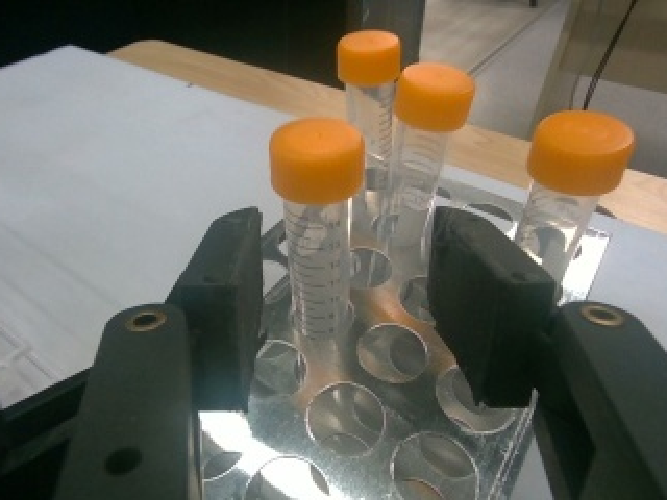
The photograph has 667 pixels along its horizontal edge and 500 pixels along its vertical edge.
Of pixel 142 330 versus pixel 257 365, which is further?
pixel 257 365

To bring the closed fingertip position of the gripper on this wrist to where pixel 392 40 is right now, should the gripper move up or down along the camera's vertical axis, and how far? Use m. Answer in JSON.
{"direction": "up", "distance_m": 0.075}

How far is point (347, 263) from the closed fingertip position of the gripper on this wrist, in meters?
0.006

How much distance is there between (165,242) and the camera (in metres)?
0.267

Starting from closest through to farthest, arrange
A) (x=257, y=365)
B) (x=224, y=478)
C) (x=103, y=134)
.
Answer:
1. (x=224, y=478)
2. (x=257, y=365)
3. (x=103, y=134)

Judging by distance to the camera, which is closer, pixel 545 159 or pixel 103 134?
pixel 545 159

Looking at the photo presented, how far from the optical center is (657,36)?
1.149 m

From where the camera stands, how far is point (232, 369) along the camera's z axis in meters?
0.079

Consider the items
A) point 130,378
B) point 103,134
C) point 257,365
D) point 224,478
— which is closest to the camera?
point 130,378

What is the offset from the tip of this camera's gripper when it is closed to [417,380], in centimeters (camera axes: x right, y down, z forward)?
(1.8, 2.7, 0.7)

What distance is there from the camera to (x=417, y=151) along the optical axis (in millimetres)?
133

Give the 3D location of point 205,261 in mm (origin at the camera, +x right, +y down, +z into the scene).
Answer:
(-24, 2, 83)

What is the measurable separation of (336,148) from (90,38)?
127.4 cm

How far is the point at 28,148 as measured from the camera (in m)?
0.344

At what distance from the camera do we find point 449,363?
0.123 metres

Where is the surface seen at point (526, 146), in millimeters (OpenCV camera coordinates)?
(161, -86, 385)

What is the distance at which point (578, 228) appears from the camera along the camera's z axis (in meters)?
0.119

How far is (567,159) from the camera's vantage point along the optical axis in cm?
10.4

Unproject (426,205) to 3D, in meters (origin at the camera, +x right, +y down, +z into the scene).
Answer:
(0.030, -0.015, 0.149)

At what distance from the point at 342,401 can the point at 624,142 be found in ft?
0.292

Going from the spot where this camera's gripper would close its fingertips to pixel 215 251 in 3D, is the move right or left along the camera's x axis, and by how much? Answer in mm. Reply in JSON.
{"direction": "left", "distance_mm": 27}

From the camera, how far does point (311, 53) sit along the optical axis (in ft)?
4.595

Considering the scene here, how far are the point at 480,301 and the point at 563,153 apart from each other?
0.047 metres

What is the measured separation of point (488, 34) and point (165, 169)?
2710 millimetres

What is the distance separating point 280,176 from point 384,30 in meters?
1.761

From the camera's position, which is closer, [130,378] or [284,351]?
[130,378]

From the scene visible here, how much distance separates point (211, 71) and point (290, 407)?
0.469 meters
